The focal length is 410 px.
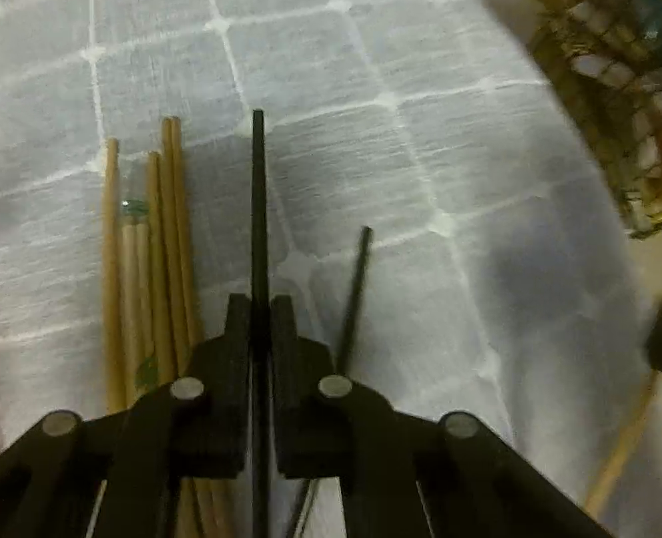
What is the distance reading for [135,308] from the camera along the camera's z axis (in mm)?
147

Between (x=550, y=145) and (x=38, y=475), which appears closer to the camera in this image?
(x=38, y=475)

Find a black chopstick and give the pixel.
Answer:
[257,193]

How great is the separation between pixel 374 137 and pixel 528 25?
819 millimetres

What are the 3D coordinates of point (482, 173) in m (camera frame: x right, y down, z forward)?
(0.081, -0.047, 0.203)

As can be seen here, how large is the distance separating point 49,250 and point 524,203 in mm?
237

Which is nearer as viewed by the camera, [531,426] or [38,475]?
[38,475]

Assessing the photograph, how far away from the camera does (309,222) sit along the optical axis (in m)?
0.179

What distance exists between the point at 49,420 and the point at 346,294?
0.428ft

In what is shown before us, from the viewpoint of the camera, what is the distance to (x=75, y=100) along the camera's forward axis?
0.164m

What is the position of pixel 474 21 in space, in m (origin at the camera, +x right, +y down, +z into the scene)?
(0.104, -0.158, 0.228)

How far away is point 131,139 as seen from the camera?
0.167 m

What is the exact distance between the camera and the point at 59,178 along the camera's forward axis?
15.6 cm

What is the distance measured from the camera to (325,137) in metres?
0.189

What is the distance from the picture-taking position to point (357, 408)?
7.8 cm

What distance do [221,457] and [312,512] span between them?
11.1 cm

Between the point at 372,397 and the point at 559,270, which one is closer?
the point at 372,397

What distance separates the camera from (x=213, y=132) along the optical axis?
0.581 feet
